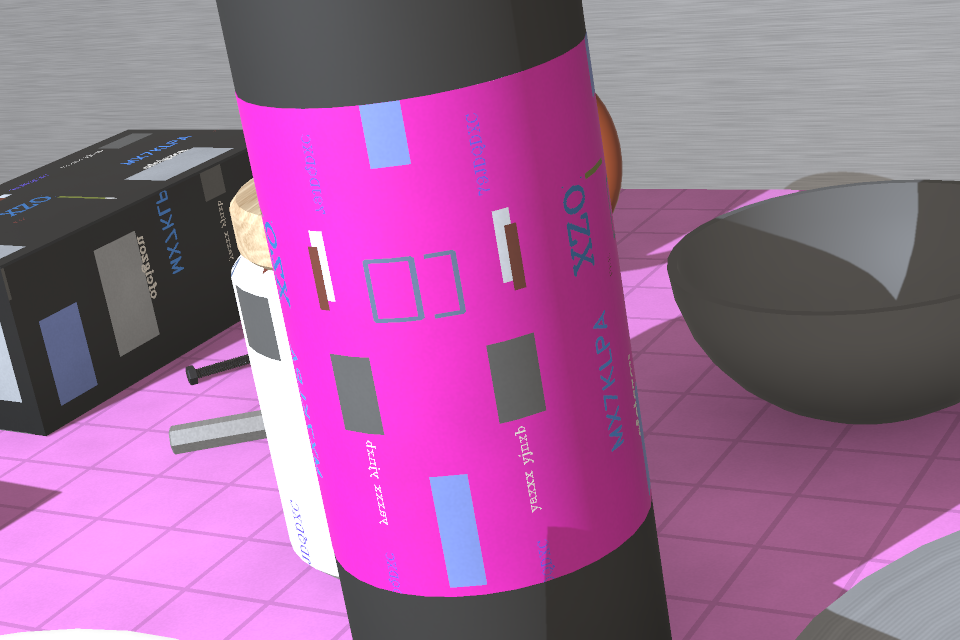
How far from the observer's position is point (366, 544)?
0.386 m

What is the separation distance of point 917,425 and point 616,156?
169 mm

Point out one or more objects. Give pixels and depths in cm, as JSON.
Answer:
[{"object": "bolt", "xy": [214, 368], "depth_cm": 64.0}]

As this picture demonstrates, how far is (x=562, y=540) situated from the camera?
37.8 cm

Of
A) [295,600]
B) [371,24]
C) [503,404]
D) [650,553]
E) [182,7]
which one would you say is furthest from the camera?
[182,7]

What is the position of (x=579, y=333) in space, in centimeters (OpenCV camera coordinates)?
(2.1, 0.3, 36.9)

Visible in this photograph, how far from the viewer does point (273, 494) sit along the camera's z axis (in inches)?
21.24

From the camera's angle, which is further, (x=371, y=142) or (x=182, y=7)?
(x=182, y=7)

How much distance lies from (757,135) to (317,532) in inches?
19.38

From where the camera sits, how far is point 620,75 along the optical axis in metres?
0.925

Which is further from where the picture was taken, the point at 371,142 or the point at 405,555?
the point at 405,555

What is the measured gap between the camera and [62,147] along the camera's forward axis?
3.772 feet

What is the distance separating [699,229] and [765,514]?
116 mm

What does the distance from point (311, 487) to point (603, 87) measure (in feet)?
1.677

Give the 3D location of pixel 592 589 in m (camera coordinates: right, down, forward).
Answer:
(0.025, 0.059, 0.386)

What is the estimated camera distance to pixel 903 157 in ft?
2.835

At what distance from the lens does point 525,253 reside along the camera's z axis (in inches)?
14.03

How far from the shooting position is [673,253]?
0.541m
